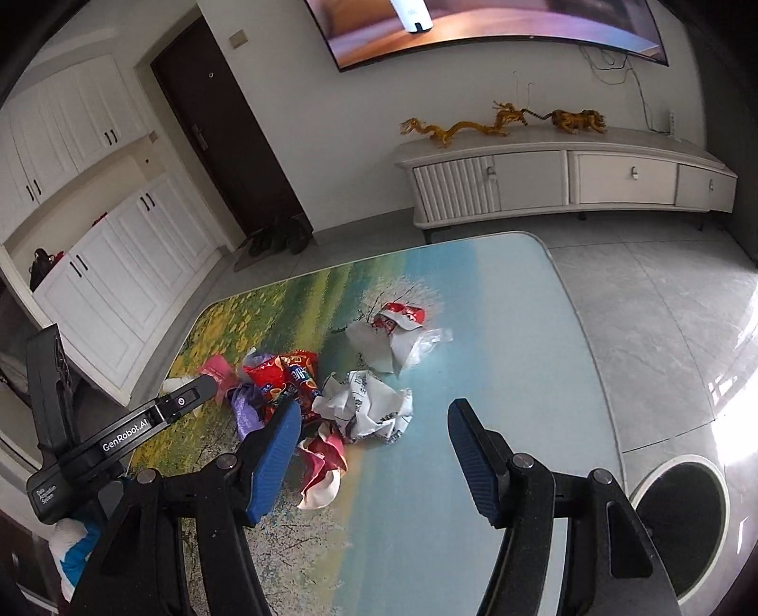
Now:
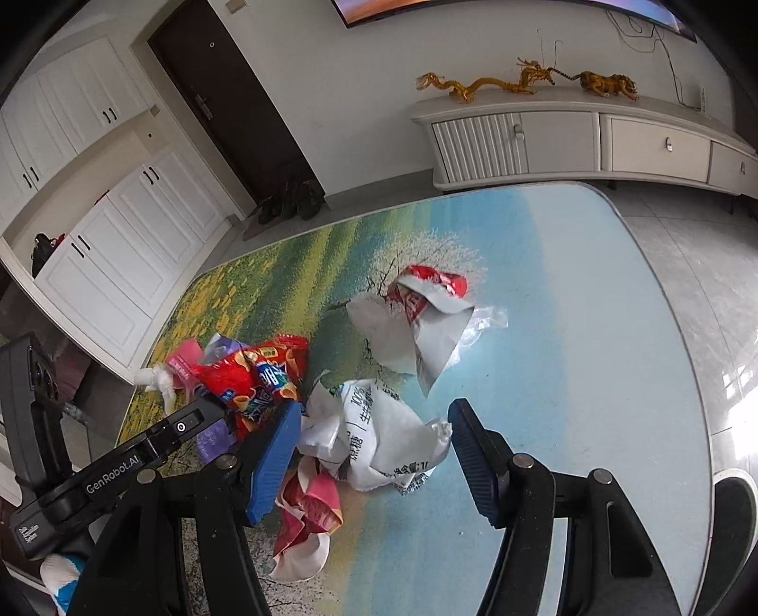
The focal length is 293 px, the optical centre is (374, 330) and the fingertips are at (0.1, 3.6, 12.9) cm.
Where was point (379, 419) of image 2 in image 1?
[370, 390]
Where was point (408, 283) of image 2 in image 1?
[386, 314]
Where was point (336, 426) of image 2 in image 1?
[346, 396]
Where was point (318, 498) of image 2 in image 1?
[333, 446]
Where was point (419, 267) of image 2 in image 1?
[394, 304]
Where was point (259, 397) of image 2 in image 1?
[288, 390]
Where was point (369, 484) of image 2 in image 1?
[366, 429]
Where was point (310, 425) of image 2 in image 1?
[327, 399]
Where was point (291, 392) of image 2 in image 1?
[312, 383]
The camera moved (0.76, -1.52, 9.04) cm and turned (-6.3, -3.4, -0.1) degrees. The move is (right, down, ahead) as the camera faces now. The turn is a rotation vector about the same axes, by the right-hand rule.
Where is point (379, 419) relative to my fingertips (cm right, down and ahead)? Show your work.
Same point in image 1: (370, 390)
Lens distortion: small
With the camera's turn undone = (370, 390) rotated by (6.3, 3.4, 0.1) degrees = (387, 357)
Shift in y = 357 − 419 = -62 px
Pixels from centre = 357 − 330 = 27 px
Depth = (focal length × move down − pixels from centre × move ahead) ÷ shift = (293 × (-1.52) − 27 × 9.04) ÷ (-62) = (-445.36 − 244.08) ÷ (-62) = -689.44 ÷ (-62) = 11.1 cm
Right of the camera = (x − centre x) × depth ÷ focal length = (379 − 374) × 11.1 ÷ 293 = 0.2 cm
Down from the camera = (y − centre y) × depth ÷ focal length = (419 − 330) × 11.1 ÷ 293 = 3.4 cm
From the fingertips = (right, down, depth) − fingertips = (0.2, 3.4, 11.1) − (0.1, 3.6, 12.9) = (0.1, -0.2, -1.8) cm
Is that point where the fingertips would close? yes
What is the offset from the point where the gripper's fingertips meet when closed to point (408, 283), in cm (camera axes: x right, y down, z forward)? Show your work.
Same point in image 1: (386, 314)
Lens distortion: small
With the camera's turn undone = (386, 314) rotated by (6.3, 3.4, 0.1) degrees = (404, 281)
Shift in x = 404 − 408 = -4 px, too small to triangulate
Depth by eye ≈ 11.8 cm
Right of the camera = (x − centre x) × depth ÷ focal length = (408 − 374) × 11.8 ÷ 293 = 1.4 cm
Down from the camera = (y − centre y) × depth ÷ focal length = (283 − 330) × 11.8 ÷ 293 = -1.9 cm
From the fingertips = (right, down, depth) − fingertips = (1.4, -1.9, 11.8) − (0.1, 3.6, 12.9) = (1.3, -5.5, -1.1) cm
Is that point where the fingertips would close? no
